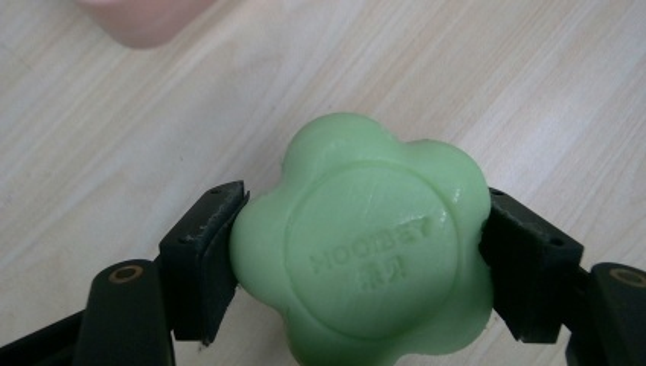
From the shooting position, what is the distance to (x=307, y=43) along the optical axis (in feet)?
0.499

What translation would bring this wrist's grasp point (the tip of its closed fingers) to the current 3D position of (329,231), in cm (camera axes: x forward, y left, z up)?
(-4.1, 0.8, -0.3)

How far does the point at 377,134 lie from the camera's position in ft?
0.247

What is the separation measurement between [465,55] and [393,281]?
0.411 ft

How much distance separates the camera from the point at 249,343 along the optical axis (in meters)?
0.145

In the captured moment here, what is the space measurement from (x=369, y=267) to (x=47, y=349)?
63 mm

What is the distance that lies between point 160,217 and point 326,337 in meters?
0.105

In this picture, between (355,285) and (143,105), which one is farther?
(143,105)

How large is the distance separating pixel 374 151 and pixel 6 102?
174 millimetres

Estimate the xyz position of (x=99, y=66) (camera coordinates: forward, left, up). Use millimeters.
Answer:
(150, 102, 53)

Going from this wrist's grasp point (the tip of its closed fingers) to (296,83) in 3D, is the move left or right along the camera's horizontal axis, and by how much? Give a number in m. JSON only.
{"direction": "left", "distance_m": 0.022}

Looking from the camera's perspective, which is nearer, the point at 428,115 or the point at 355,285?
the point at 355,285

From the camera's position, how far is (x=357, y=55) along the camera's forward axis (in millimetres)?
152

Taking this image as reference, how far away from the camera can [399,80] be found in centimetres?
15.2

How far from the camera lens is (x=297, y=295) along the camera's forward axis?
7.4cm

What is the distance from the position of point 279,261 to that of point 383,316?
1.03 inches

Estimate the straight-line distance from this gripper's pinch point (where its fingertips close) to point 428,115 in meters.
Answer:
0.067

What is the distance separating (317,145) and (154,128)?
10.8 centimetres

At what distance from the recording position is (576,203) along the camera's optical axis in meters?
0.151

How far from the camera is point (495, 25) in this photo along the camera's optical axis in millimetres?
155

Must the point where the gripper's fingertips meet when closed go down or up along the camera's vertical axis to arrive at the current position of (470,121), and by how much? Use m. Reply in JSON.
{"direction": "up", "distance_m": 0.036}

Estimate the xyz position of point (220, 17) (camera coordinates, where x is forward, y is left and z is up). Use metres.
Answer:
(0.151, 0.047, 0.076)

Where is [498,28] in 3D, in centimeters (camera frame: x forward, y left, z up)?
(15.5, -8.3, 7.3)

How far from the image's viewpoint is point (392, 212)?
0.072m

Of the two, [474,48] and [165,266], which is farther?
[474,48]
